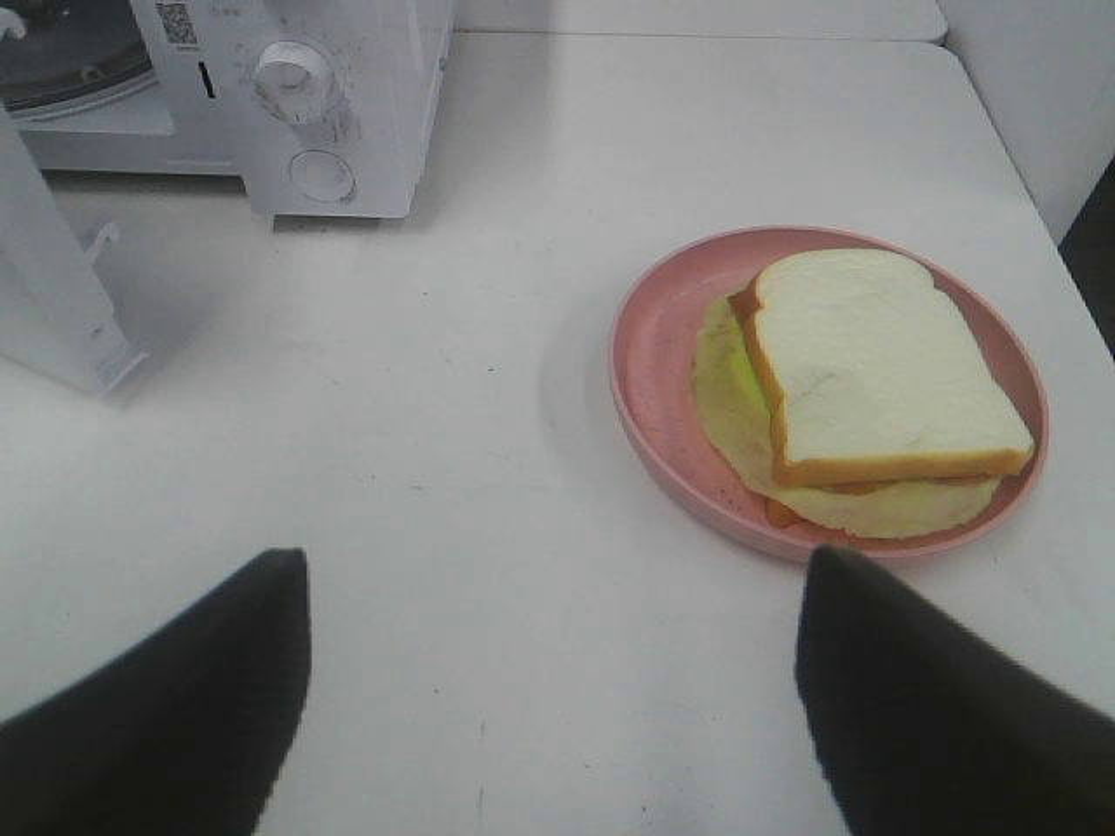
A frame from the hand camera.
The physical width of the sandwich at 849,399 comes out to 13.2cm.
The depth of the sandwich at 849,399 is 38.7cm.
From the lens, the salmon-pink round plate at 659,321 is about 47.1cm away.
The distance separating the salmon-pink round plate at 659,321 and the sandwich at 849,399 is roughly 11.9cm.
